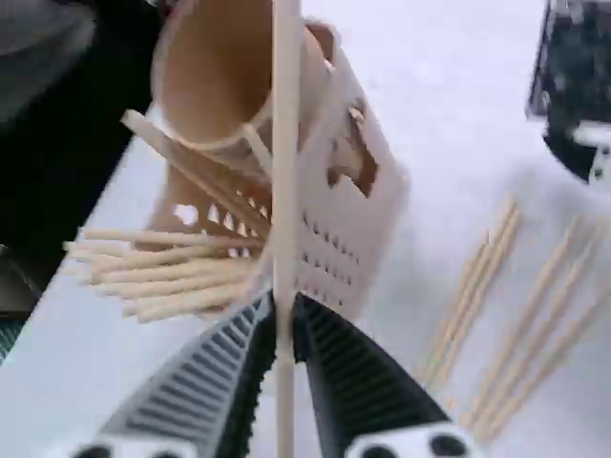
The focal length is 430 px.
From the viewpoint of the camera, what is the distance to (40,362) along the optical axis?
446 millimetres

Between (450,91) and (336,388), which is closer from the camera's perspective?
(336,388)

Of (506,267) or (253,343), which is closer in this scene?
(253,343)

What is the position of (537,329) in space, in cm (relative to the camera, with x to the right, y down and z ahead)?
(15.9, 6.9, 28.5)

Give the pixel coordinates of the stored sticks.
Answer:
(161, 278)

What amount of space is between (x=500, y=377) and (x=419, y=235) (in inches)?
4.33

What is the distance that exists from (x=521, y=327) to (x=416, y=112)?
0.587 ft

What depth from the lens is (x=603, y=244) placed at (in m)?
0.283

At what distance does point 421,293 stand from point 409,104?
15.3 centimetres

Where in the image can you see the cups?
(220, 66)

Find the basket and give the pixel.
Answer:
[353, 219]

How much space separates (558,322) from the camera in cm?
28.3

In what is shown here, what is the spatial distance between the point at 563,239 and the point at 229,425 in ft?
0.938

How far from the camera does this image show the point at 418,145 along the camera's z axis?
0.345m

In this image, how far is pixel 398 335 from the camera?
1.053 feet

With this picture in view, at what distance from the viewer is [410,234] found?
0.333 meters

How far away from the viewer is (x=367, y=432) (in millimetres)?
83

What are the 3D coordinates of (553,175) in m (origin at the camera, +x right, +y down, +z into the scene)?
(0.180, -0.034, 0.305)

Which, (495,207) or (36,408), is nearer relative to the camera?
(495,207)

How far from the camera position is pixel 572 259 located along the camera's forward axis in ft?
0.945
